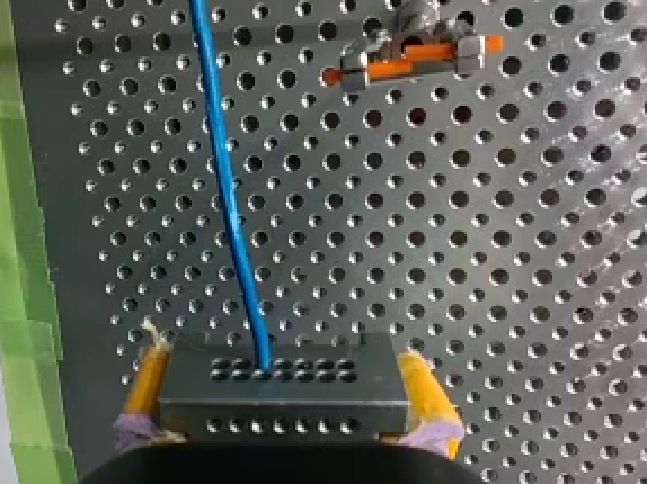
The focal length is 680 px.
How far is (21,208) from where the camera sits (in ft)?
1.204

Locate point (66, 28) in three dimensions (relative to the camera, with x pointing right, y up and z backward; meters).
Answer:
(-0.126, 0.105, -0.330)

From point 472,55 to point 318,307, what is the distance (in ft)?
0.736

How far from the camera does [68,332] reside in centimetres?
39.0

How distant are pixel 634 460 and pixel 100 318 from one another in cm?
30.1

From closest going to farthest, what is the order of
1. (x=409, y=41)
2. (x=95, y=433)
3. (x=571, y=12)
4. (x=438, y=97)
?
(x=409, y=41)
(x=571, y=12)
(x=438, y=97)
(x=95, y=433)

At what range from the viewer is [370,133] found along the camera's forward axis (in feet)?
1.072

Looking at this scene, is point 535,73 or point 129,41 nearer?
point 535,73

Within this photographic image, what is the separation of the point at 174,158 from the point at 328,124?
8.0 cm

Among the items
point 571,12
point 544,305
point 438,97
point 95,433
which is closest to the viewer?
point 571,12

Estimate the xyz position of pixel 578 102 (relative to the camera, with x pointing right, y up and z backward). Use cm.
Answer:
(11.1, 6.1, -31.1)

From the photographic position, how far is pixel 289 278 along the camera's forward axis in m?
0.358

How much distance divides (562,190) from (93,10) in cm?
23.7

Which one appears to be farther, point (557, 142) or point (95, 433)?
point (95, 433)

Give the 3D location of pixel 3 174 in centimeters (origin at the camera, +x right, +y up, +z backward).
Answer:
(-17.4, 3.7, -36.1)

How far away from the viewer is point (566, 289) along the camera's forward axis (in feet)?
1.116

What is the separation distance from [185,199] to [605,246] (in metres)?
0.208

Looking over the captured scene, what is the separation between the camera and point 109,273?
373 millimetres

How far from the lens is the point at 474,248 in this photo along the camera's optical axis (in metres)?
0.339

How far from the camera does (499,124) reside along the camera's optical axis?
0.318 m

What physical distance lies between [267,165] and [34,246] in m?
0.145

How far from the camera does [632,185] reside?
0.319 metres

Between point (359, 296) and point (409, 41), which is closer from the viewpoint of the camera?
point (409, 41)
